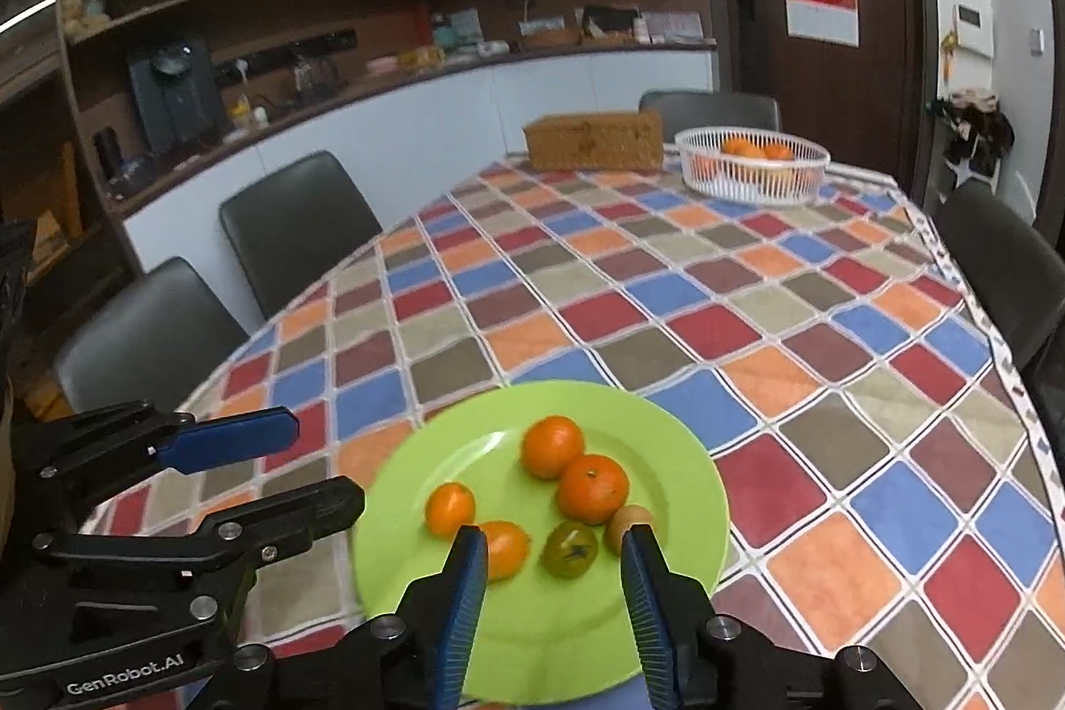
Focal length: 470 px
[request] If you wanted to hide one of these under the other, which would go on top, the wicker box at [621, 140] or the green fruit at [570, 548]?
[reply] the wicker box
[request] Which of the wicker box at [621, 140] or the green fruit at [570, 548] could be photographed in full against the smaller backdrop?
[reply] the green fruit
